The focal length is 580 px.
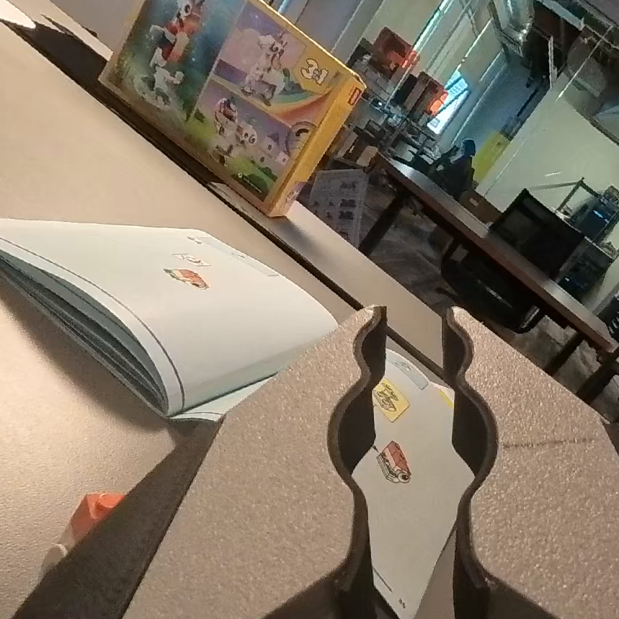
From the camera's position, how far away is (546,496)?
7.5 cm

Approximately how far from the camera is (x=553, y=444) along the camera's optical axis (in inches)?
3.30

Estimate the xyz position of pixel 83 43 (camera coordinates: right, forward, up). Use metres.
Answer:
(-0.221, 0.686, 0.267)

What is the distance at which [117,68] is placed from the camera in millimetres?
579

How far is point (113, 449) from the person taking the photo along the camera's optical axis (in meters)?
0.206

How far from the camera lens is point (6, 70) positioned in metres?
0.479

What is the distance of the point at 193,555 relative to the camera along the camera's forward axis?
75mm

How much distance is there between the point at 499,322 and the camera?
2.930 metres

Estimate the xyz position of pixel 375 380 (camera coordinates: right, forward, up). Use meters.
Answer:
(0.015, 0.125, -0.016)

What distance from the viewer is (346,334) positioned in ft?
0.396

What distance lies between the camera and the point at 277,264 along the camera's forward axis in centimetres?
45.6
